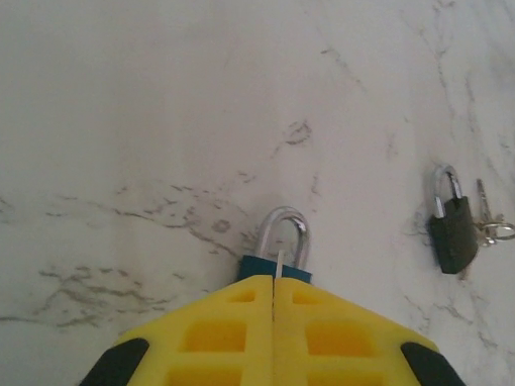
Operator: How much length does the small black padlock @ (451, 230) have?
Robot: 5.1 cm
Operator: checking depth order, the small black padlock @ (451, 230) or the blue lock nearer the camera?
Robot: the blue lock
